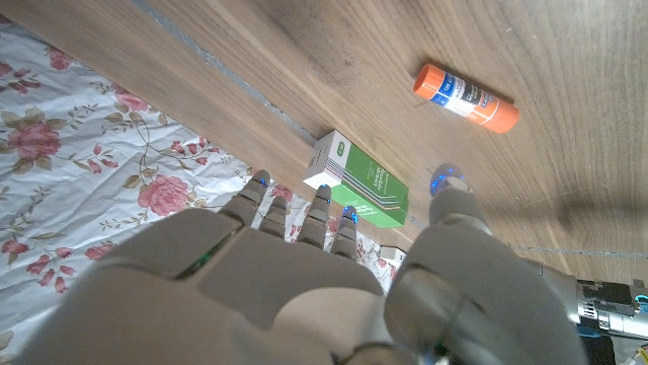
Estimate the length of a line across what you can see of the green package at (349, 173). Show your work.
Physical size ≈ 20.4 cm
Opposite edges: (313, 152), (408, 209)
Apparent size = √((408 - 313)² + (209 - 152)²) = 111 px
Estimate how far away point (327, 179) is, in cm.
33.9
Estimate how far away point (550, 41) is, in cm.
18.0
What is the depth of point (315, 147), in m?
0.386
